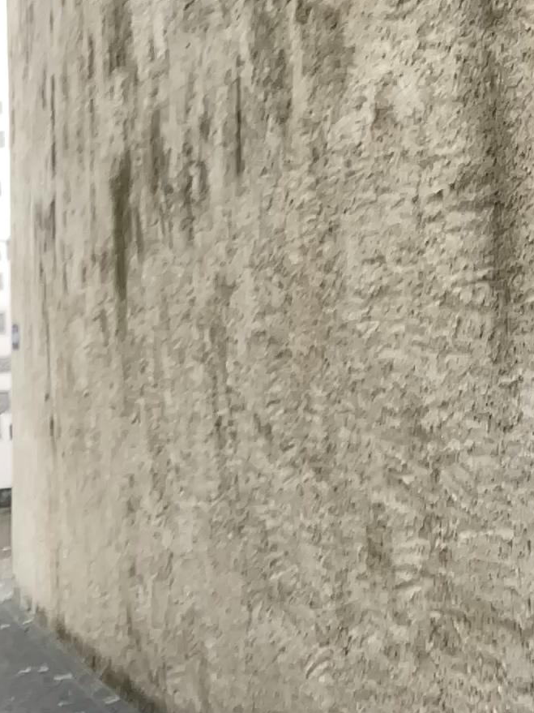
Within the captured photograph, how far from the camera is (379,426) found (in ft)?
11.4

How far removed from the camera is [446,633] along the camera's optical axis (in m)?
3.16

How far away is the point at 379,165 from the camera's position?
3335 millimetres

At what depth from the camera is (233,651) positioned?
5.08 m

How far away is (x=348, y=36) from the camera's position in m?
3.49

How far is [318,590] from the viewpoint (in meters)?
4.07

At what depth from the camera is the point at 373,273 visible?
3.44 m

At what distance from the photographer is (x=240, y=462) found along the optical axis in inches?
192

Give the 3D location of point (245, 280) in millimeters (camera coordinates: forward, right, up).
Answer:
(4687, -77, 277)

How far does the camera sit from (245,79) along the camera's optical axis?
177 inches
